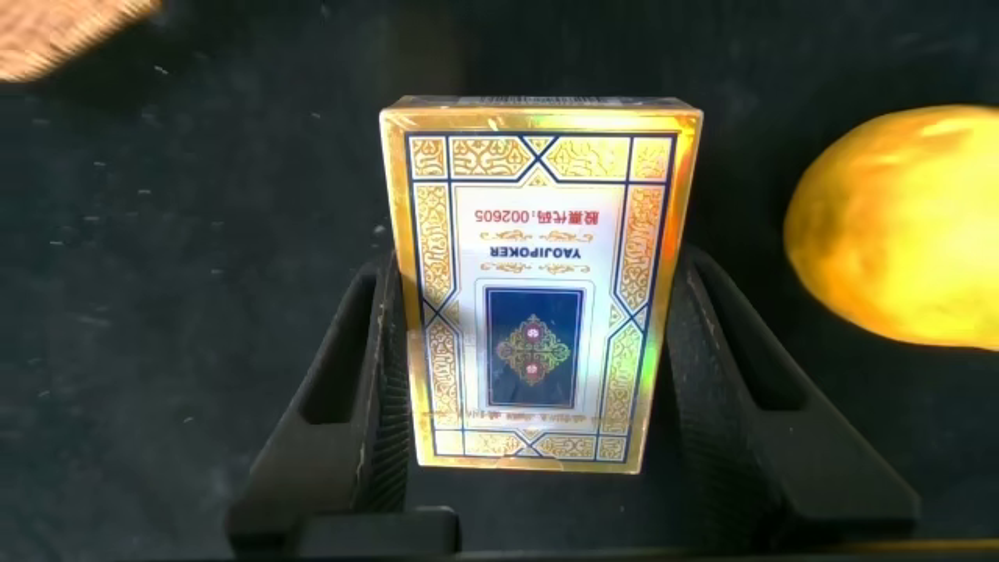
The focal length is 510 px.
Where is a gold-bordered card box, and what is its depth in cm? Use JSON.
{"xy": [539, 181], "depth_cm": 9.5}
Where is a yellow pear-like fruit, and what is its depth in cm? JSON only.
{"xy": [893, 211], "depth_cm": 13.4}
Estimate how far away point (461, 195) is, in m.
0.10
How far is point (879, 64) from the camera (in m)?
0.17
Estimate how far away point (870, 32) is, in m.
0.16
